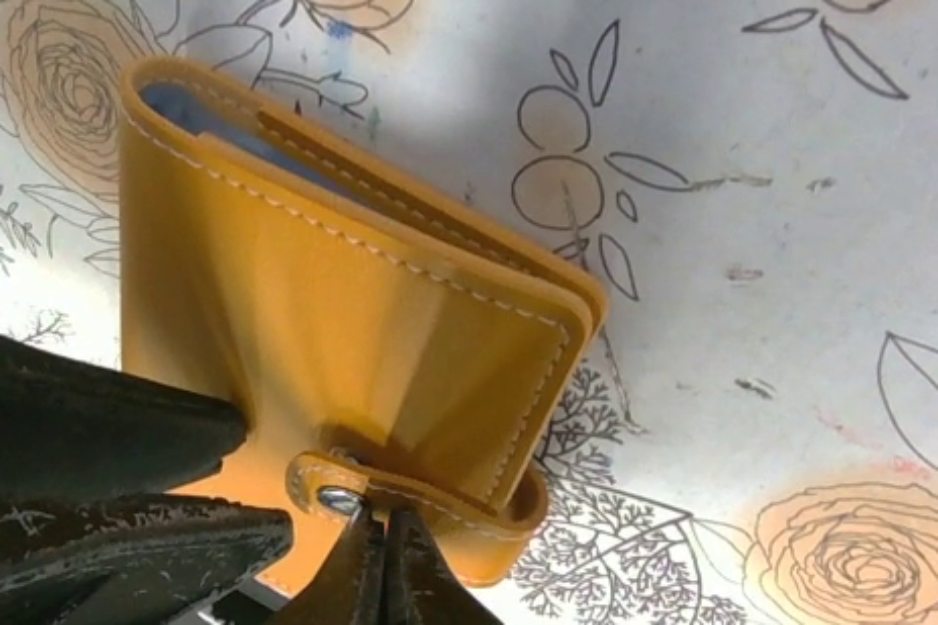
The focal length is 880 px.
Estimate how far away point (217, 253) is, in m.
0.13
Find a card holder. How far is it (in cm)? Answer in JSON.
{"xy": [338, 304], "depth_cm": 12.2}
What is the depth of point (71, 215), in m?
0.16
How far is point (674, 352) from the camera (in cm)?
12.5
